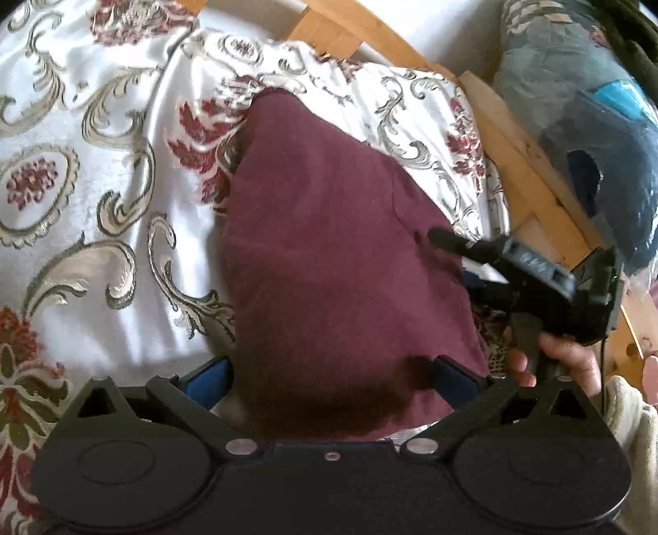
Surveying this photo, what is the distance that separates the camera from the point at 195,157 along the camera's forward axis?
19.0cm

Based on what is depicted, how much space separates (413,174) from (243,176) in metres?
0.235

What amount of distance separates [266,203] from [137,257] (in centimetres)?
8.6

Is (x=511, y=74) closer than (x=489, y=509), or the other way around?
(x=489, y=509)

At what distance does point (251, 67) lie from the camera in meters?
0.277

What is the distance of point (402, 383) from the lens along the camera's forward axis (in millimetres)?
154

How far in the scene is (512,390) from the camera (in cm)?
8.1

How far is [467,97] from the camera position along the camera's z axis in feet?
1.793

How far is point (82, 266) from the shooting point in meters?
0.121

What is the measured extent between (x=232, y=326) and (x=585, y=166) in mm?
518

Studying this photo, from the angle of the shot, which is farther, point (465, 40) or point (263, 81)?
point (465, 40)

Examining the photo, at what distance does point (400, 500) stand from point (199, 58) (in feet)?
1.159

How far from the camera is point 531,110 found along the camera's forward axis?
15.91 inches

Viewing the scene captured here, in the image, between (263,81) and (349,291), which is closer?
(349,291)

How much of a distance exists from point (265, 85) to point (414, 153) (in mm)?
206

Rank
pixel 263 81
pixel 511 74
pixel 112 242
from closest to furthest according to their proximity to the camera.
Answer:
pixel 112 242, pixel 263 81, pixel 511 74

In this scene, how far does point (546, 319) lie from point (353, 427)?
0.193 meters

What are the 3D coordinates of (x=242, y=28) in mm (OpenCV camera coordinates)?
(-138, -390, 334)

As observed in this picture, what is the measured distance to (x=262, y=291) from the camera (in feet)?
0.526

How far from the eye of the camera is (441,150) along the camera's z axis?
379mm

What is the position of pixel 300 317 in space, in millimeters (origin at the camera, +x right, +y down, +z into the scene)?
(-17, 17, 154)

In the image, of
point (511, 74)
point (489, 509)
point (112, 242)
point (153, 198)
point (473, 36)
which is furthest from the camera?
point (473, 36)

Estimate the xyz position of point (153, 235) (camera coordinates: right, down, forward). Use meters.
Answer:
(-0.106, -0.029, 0.158)
